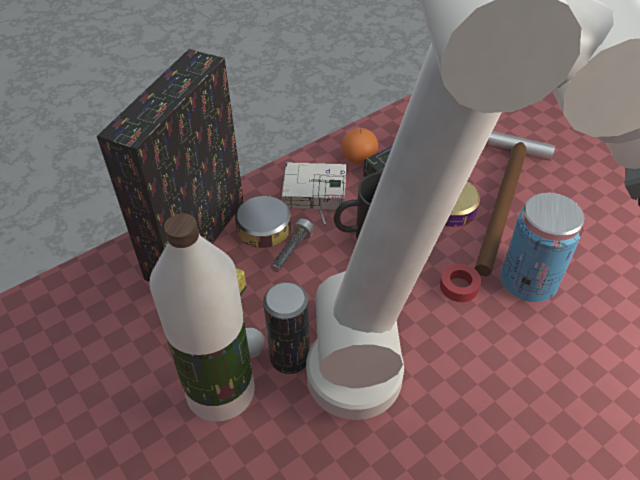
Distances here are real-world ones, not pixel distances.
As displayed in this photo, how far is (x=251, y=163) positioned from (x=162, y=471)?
1649 millimetres

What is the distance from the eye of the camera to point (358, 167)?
44.29 inches

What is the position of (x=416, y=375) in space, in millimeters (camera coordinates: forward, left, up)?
(857, -126, -177)

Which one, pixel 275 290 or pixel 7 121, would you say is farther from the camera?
pixel 7 121

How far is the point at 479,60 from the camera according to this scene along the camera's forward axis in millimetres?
446

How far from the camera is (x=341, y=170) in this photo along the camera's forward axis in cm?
108.0

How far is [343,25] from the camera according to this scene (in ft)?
9.64

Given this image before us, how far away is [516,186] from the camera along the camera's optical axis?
107.1cm

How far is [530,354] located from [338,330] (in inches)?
12.07

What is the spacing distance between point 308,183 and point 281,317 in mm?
350

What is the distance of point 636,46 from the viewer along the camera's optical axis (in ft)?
1.60

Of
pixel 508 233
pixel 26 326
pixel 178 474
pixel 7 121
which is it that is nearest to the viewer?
pixel 178 474

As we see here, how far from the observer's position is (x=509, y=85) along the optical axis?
0.46 meters

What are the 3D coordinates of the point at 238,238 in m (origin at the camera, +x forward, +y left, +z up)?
(1.018, 0.126, 0.002)

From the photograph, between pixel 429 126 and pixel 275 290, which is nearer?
pixel 429 126

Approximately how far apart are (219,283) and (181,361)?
0.424 ft

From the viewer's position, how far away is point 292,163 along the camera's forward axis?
109.2 cm
